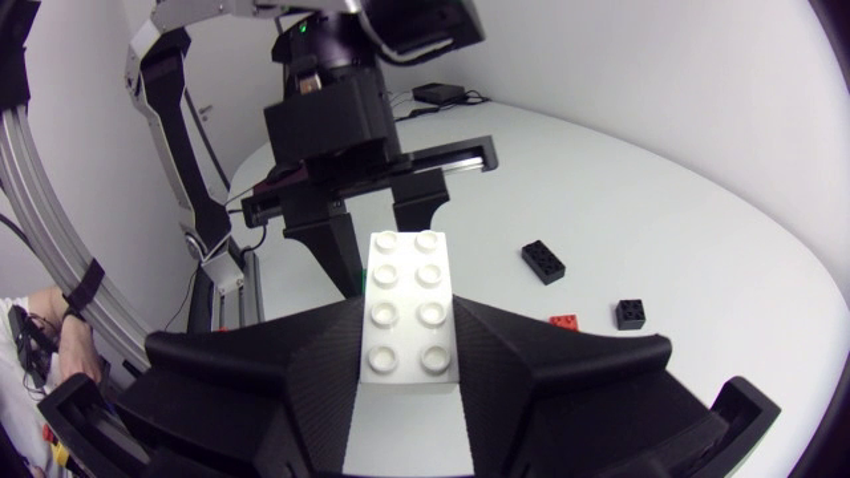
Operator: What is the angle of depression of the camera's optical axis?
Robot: 39°.
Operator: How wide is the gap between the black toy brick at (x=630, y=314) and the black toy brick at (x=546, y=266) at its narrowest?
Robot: 8.6cm.
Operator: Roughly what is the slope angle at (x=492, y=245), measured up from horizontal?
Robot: 0°.
